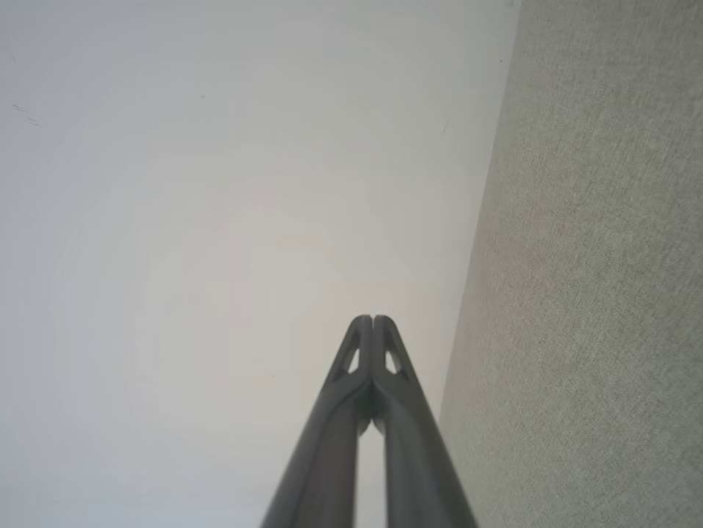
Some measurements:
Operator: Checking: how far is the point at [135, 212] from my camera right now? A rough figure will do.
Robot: 52 centimeters or so.
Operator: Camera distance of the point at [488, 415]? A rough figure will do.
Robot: About 33 centimeters from the camera.
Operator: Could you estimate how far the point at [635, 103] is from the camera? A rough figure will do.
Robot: Approximately 16 centimeters.
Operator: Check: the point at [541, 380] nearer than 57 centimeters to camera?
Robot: yep
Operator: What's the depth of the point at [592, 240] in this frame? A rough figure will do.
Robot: The point at [592, 240] sits about 19 centimeters away.
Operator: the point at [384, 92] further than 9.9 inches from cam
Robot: yep
